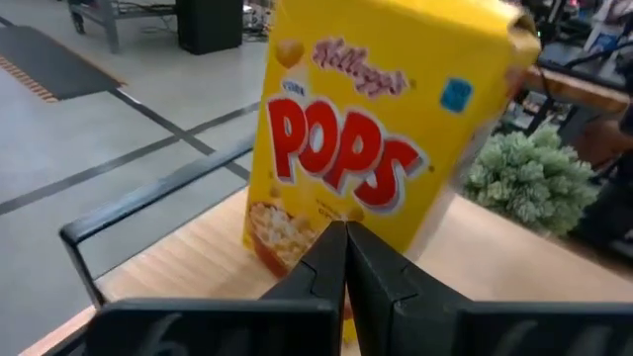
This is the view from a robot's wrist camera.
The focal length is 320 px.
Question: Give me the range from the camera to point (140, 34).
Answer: Point (140, 34) sits about 301.0 centimeters away.

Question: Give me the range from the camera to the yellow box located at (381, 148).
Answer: The yellow box located at (381, 148) sits about 10.1 centimeters away.

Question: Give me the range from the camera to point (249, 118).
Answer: Point (249, 118) sits about 217.9 centimeters away.

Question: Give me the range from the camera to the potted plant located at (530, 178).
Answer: The potted plant located at (530, 178) sits about 33.2 centimeters away.

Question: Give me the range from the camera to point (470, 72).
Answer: Point (470, 72) sits about 8.3 centimeters away.

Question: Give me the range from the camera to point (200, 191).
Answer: Point (200, 191) sits about 158.7 centimeters away.

